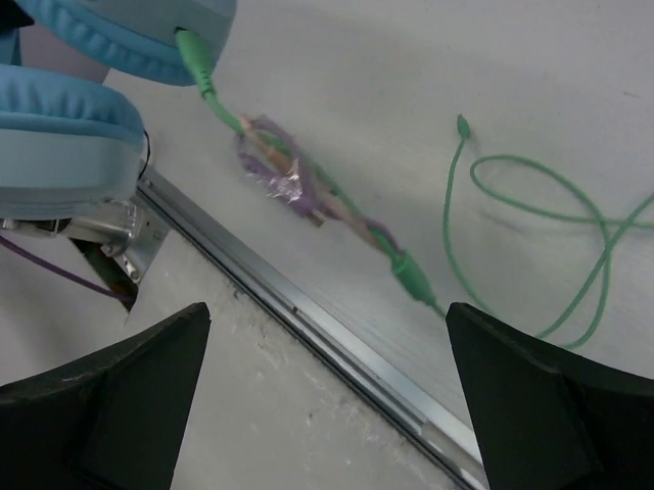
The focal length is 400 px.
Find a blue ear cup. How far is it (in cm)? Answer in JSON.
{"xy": [117, 46], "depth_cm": 15.5}
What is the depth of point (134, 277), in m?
0.505
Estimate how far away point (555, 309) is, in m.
0.285
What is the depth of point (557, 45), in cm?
31.8
